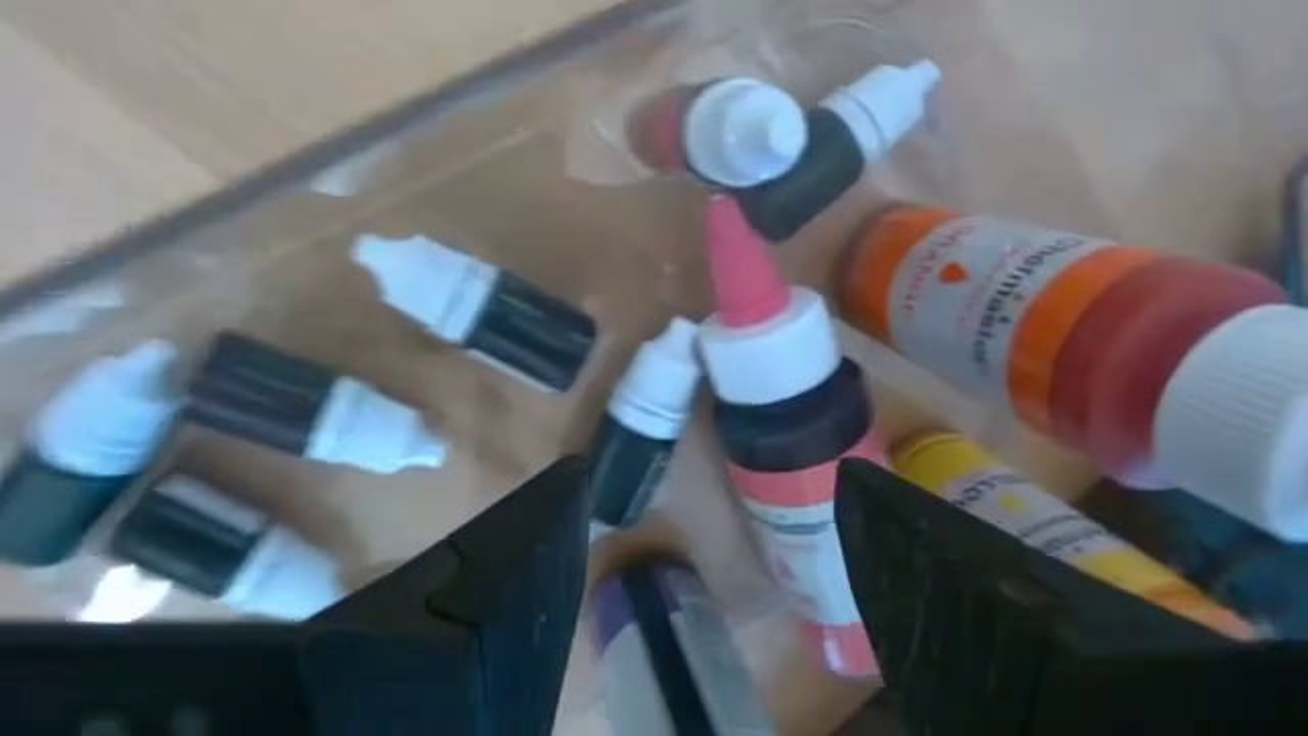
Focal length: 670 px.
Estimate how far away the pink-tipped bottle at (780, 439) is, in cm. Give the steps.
True span ~ 3.1 cm
Edges: (728, 456), (872, 411)
Span in pixels = sqrt((872 - 728)**2 + (456 - 411)**2) = 151 px
Distance = focal length * true span / span in pixels = 670 * 3.1 / 151 = 13.8 cm
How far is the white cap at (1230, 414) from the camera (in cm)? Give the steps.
True span ~ 2.5 cm
Edges: (1230, 319), (1230, 512)
Span in pixels = 512 - 319 = 193 px
Distance = focal length * true span / span in pixels = 670 * 2.5 / 193 = 8.7 cm
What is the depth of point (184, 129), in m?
0.119
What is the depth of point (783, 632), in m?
0.196
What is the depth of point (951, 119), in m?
0.152
